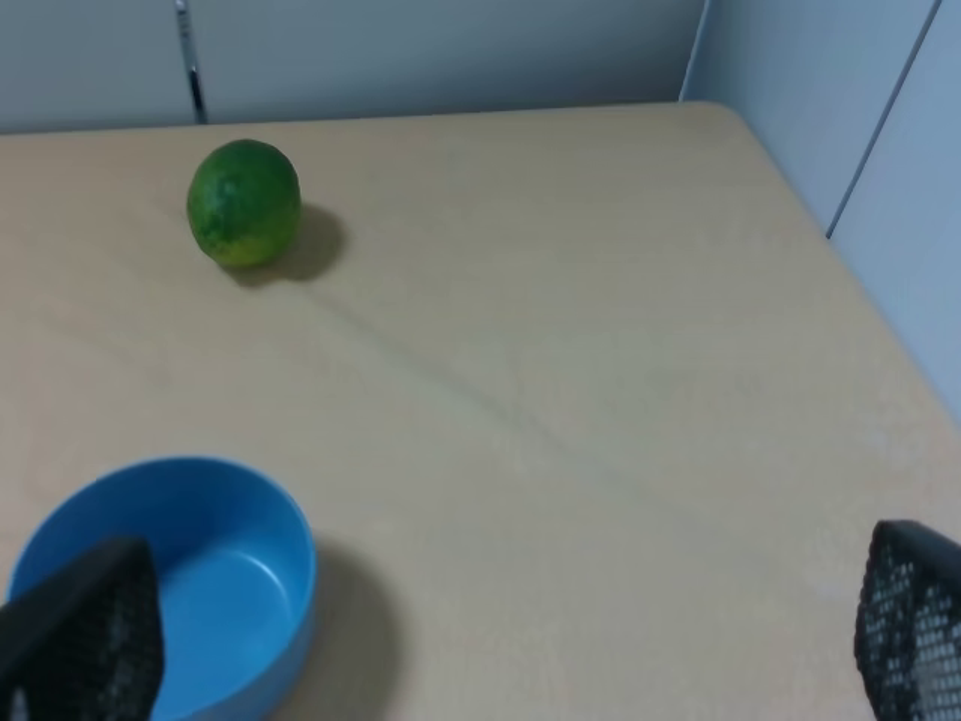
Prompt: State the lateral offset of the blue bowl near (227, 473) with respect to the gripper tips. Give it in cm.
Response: Relative to the jaws, the side-to-side position of the blue bowl near (227, 473) is 10.3 cm to the left.

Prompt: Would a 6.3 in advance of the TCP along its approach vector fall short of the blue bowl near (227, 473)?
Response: Yes.

